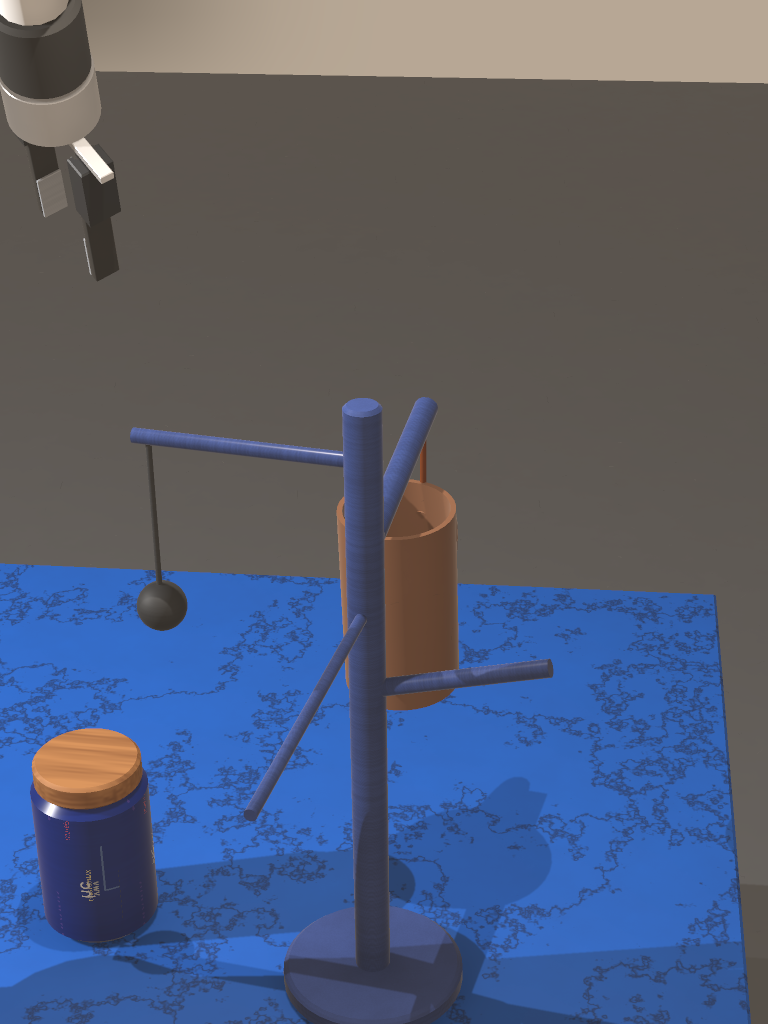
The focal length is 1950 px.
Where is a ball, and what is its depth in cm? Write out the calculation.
Position in the image: (162, 605)
Edge pixels: (137, 605), (187, 605)
Size in the image = 187 - 137 = 50 px
Real size ≈ 2.6 cm
Distance from the camera = focal length × real size / size in the image = 1950 × 2.6 / 50 = 101.4 cm
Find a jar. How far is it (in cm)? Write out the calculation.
Position in the image: (94, 835)
Edge pixels: (82, 729), (107, 941)
Size in the image = √((107 - 82)² + (941 - 729)²) = 213 px
Real size ≈ 12.5 cm
Distance from the camera = focal length × real size / size in the image = 1950 × 12.5 / 213 = 114.4 cm
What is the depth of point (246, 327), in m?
3.643
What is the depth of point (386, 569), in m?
1.053
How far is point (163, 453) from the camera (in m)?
3.189
